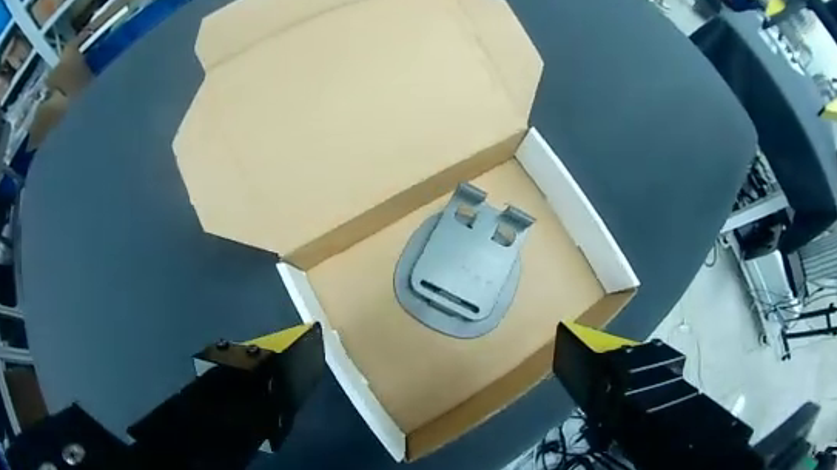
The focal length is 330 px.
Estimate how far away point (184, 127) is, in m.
0.157
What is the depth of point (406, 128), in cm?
20.7
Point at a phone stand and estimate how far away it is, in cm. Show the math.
Location: (463, 276)
Endpoints: (430, 329), (494, 205)
Size in the image = sqrt((494 - 430)**2 + (329 - 205)**2) = 140 px
Actual size ~ 10.0 cm
Depth = focal length * actual size / size in the image = 330 * 10.0 / 140 = 23.6 cm
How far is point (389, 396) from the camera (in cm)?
19.8
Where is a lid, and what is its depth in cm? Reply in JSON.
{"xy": [346, 97], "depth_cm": 19.5}
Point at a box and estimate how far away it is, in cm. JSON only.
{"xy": [578, 214], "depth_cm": 23.4}
